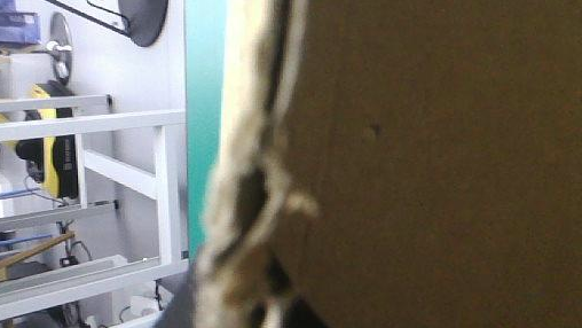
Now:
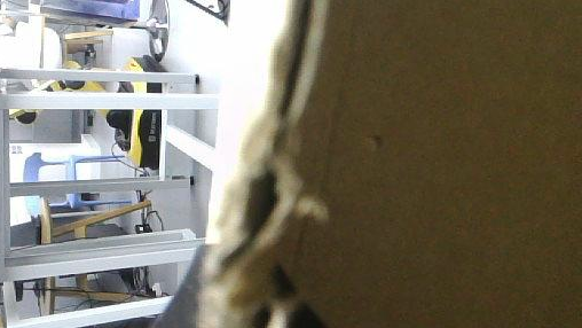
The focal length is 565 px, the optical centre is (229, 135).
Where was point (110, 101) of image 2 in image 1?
[18, 131]
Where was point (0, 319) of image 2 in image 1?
out of view
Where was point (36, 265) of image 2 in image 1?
out of view
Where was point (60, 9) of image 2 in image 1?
out of view
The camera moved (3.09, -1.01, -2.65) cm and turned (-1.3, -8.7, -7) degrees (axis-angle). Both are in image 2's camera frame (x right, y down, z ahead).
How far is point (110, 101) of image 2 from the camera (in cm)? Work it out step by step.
Match in image 1: (18, 131)
Lens distortion: small
With the camera's turn undone = (18, 131) rotated by (1.3, 8.7, 7) degrees = (114, 99)
Disparity in x = 114 − 110 = 4 px, too small to triangulate
Depth by eye ≈ 193.2 cm
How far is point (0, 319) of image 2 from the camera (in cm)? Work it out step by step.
Match in image 1: out of view, so can't triangulate
Depth by eye ≈ 189.8 cm
